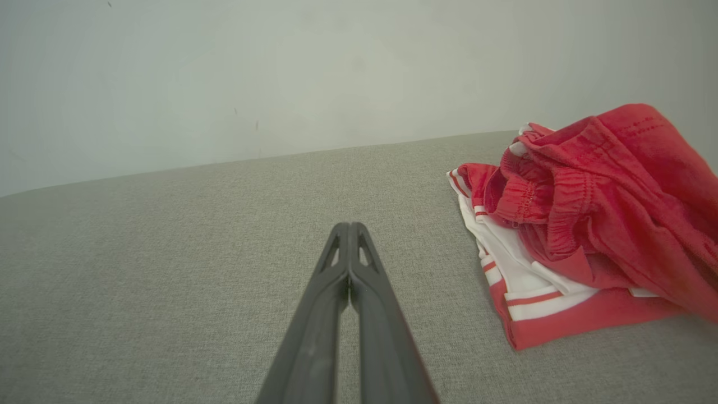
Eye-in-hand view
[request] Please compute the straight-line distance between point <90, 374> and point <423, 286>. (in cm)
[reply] 22.8 cm
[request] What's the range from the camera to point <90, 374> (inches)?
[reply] 6.6 in
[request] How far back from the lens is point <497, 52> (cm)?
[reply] 48.8 cm
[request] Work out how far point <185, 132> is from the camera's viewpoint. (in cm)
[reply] 55.4 cm
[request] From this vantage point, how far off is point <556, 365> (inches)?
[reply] 6.0 in
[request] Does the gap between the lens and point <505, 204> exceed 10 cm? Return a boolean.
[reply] true
